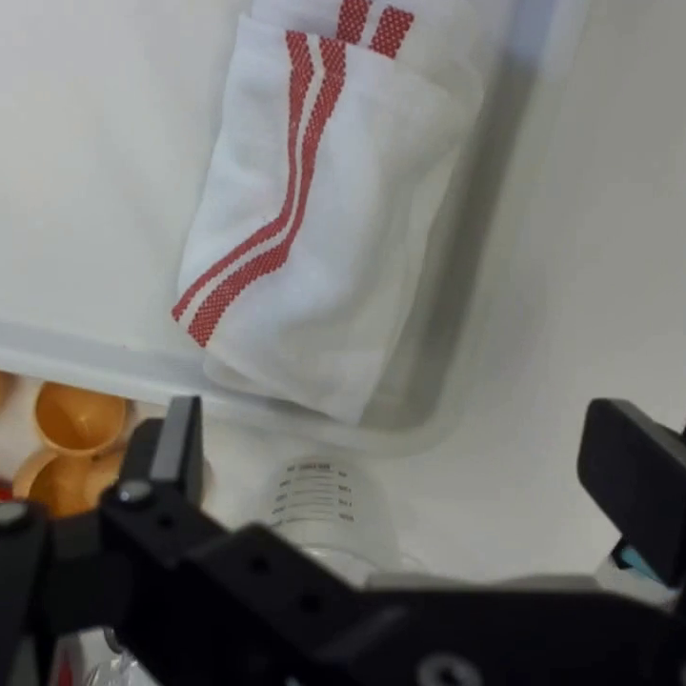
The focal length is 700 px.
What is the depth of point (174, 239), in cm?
32.1
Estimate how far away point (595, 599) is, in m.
0.10
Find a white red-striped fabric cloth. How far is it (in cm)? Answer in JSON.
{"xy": [352, 98], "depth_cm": 27.5}
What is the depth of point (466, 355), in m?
0.32
